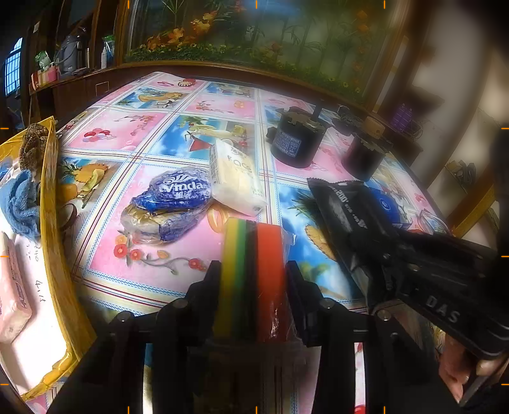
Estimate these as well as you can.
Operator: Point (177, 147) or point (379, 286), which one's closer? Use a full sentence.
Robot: Depth-wise, of point (379, 286) and point (177, 147), the nearer is point (379, 286).
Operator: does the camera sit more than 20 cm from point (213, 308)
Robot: no
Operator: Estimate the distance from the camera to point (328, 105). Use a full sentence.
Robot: From the viewpoint of this photo, point (328, 105) is 111.0 cm away.
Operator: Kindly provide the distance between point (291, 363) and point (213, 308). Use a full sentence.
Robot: Measured in 3D, the distance from point (291, 363) to point (213, 308) is 6.8 cm.
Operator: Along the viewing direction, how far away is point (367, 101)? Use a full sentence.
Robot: The distance between the lens and point (367, 101) is 109.3 cm.
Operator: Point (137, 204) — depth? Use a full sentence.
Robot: The camera sees point (137, 204) at a depth of 12.3 cm.
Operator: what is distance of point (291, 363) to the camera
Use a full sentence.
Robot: The depth at point (291, 363) is 9.7 cm.
